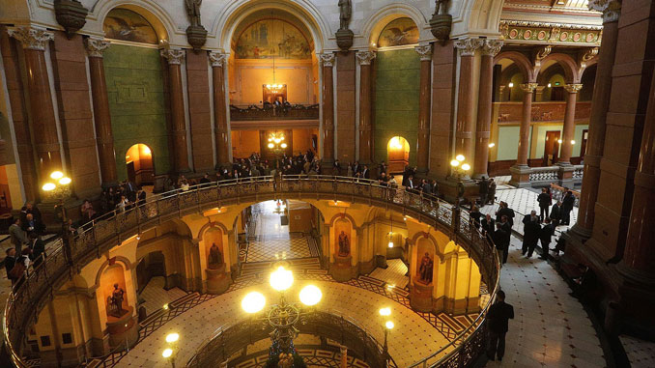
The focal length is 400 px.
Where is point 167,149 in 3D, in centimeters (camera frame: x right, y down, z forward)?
(-747, -162, 1875)

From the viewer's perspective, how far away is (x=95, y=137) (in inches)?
595

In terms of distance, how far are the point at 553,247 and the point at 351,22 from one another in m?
12.8

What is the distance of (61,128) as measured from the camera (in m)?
13.9

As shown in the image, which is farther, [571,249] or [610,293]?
[571,249]

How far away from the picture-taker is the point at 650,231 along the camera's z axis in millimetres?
7293

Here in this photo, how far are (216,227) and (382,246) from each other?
8036 mm

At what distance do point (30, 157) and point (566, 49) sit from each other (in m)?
22.8

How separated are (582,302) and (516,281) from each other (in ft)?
4.48

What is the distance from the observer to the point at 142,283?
1838 cm

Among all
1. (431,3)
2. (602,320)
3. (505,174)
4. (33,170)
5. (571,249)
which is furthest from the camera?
(505,174)

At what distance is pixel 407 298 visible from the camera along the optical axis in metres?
17.2

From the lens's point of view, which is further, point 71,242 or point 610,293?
point 71,242

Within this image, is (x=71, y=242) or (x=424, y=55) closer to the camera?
(x=71, y=242)

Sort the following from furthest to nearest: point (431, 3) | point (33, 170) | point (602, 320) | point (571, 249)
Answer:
1. point (431, 3)
2. point (33, 170)
3. point (571, 249)
4. point (602, 320)

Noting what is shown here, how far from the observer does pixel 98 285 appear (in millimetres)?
13812

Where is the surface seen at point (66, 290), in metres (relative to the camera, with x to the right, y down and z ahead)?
(-8.68, 3.53, 13.33)

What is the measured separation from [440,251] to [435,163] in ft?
12.6

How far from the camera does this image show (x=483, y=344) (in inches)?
261

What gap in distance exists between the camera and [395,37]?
1864 cm

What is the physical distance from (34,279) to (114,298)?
6.46 metres

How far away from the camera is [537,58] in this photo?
740 inches

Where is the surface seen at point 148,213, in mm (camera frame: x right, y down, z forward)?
(-6163, 1030, 13805)
